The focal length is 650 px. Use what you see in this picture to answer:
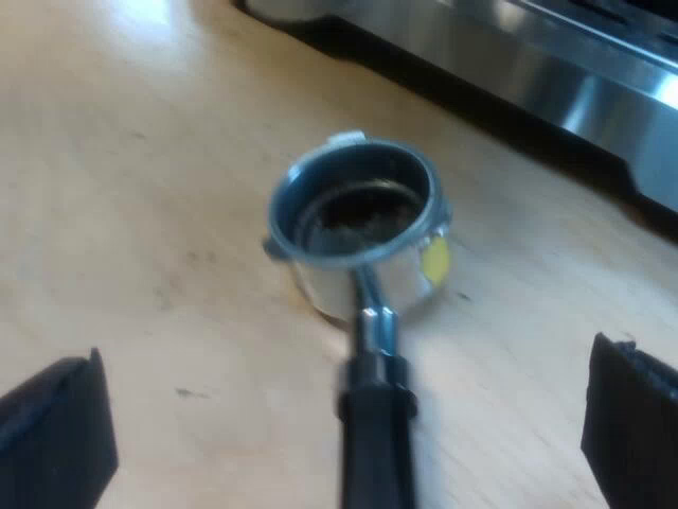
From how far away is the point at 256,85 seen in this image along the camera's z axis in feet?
1.030

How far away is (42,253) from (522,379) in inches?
7.28

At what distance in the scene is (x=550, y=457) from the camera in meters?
0.203

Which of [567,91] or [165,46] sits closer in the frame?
[567,91]

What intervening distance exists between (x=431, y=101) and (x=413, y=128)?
21 mm

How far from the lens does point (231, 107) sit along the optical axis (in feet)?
0.998

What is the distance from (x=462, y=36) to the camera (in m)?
0.264

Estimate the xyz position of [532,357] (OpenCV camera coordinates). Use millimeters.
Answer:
(64, 32, 224)

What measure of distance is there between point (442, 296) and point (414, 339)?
2.2 cm

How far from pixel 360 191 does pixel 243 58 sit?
12.7cm

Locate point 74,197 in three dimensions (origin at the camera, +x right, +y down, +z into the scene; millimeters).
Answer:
(-113, -28, 270)

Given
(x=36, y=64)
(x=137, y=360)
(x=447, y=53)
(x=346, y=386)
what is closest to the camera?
(x=346, y=386)

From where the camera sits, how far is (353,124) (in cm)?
29.7

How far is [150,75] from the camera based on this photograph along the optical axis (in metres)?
0.318

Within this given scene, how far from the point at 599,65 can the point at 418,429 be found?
146 millimetres

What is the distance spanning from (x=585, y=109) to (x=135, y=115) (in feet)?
0.643

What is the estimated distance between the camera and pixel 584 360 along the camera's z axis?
22.4 cm

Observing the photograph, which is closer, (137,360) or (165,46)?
(137,360)

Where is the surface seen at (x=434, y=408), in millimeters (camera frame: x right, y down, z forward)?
(28, 47, 213)

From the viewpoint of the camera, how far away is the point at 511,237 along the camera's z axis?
0.256m

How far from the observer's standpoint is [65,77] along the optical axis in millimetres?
318

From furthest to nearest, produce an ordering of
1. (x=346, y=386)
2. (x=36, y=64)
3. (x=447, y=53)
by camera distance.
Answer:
(x=36, y=64) → (x=447, y=53) → (x=346, y=386)
